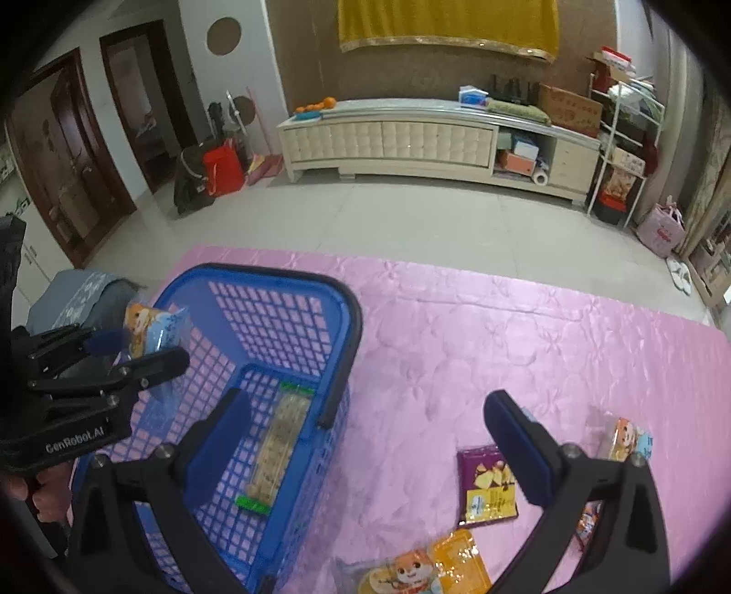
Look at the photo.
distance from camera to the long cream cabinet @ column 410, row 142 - 46.3 in
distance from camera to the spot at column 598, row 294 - 32.0 in
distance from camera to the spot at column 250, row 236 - 47.7 in
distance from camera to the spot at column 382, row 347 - 11.4 in
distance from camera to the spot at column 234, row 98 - 51.5 in
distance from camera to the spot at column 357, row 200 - 50.2 in
